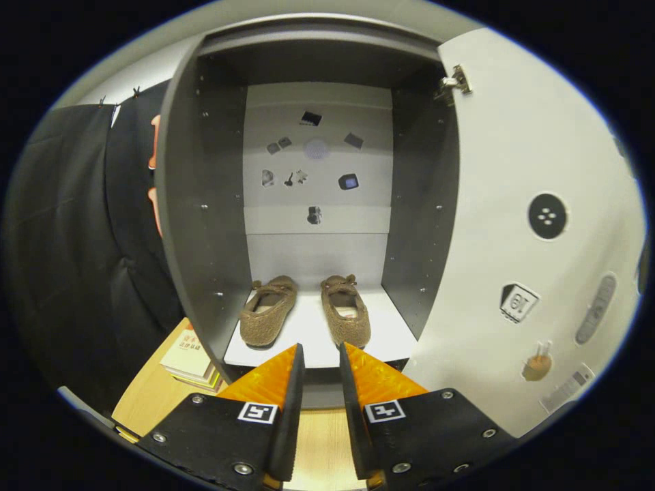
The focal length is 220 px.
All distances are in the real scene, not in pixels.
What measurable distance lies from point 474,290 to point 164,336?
1207 millimetres

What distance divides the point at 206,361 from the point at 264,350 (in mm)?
303

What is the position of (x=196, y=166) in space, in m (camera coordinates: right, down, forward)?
(-0.175, -0.126, 0.248)

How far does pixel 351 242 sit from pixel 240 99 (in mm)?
476

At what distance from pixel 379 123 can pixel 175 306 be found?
3.418 ft

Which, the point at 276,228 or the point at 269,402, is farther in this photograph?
the point at 276,228

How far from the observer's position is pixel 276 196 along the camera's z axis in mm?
496

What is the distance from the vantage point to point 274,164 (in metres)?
0.474

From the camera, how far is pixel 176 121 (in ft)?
0.564

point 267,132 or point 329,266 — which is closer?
point 267,132

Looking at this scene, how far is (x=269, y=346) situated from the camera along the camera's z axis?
1.117ft

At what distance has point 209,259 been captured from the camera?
0.992 ft

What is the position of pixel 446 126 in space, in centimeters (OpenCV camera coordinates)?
(16.1, -18.6, 22.9)

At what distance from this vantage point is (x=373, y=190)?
511mm

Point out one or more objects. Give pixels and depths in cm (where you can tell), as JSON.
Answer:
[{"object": "hinge", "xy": [455, 83]}, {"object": "grey shoe cabinet", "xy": [197, 225], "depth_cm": 26.6}]

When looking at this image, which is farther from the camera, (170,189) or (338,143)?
(338,143)

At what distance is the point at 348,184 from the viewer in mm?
504

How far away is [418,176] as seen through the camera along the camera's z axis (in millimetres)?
355
